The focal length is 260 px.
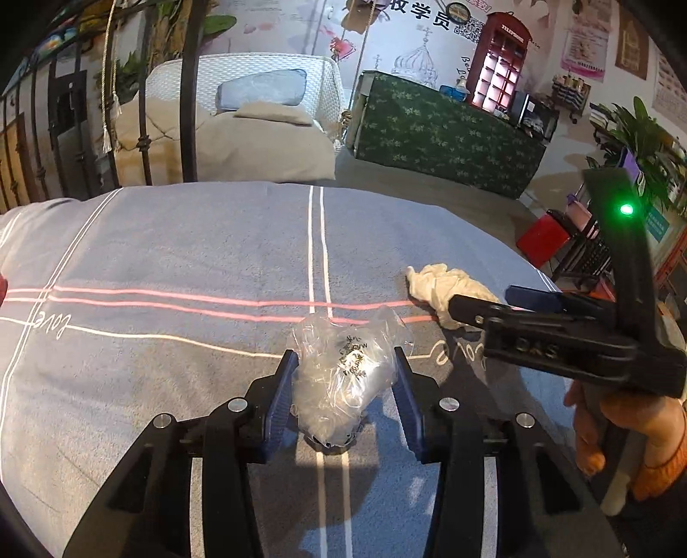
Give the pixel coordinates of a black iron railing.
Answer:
(39, 173)

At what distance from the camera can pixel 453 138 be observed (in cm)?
172.2

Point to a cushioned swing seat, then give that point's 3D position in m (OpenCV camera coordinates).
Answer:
(257, 128), at (-0.365, -0.668, 0.911)

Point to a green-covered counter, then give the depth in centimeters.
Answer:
[442,133], 168.9 centimeters

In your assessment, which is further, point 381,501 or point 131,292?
point 131,292

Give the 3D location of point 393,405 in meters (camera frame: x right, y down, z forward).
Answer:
(0.031, 0.075, 0.155)

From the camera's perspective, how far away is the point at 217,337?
0.528 feet

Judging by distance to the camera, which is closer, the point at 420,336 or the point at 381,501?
the point at 381,501

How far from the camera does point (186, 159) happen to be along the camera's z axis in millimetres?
478

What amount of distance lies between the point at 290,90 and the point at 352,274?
1.424 meters

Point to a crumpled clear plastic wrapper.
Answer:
[343, 381]

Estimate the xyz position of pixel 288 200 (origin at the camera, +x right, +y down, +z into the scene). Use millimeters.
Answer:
(-67, -105, 297)

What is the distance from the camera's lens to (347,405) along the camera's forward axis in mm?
103

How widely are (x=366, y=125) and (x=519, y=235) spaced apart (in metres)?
1.362

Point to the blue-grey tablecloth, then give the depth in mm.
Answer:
(193, 240), 217 mm

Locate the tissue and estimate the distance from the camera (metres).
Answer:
(442, 287), 0.187 metres

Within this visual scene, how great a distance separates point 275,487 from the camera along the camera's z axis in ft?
0.351

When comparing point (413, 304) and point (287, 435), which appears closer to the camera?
point (287, 435)

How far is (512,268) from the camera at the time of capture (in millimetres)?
290

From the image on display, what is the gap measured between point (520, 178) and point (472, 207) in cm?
102.3

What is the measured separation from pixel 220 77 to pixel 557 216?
6.980 ft

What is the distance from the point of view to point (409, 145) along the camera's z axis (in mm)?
1753

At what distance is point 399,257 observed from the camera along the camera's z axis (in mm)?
261
